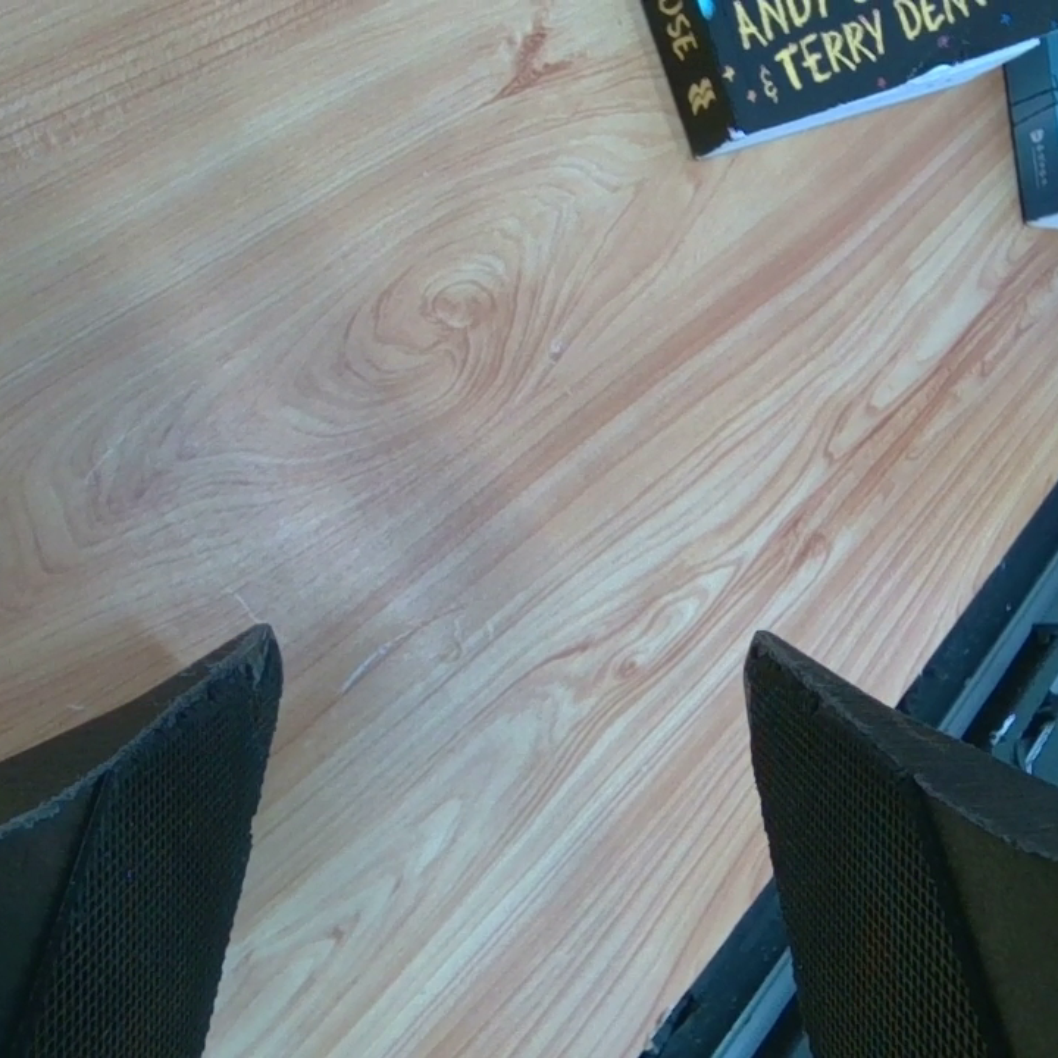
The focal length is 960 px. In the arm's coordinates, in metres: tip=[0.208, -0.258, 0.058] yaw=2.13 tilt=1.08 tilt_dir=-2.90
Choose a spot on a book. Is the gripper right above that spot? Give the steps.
Book: at (778, 63)
Going straight down, the gripper lands at: (378, 655)
Error right in the image ≈ 0.093 m
Error up in the image ≈ 0.148 m
Image right, in the arm's axes = (cos(yaw), sin(yaw)) = (cos(2.13), sin(2.13)) = (-0.531, 0.848)
Image up, in the arm's axes = (-sin(yaw), cos(yaw)) = (-0.848, -0.531)
Move = error right × image right + error up × image up = 0.093 × (-0.531, 0.848) + 0.148 × (-0.848, -0.531) = (-0.175, 0.000) m
Goal = tip + move = (0.208, -0.258) + (-0.175, 0.000) = (0.033, -0.258) m
Distance to move = √((-0.175)² + 0.000²) = 0.175 m
Lined up (within 0.02 m)? 0.175 ≥ 0.02, so no
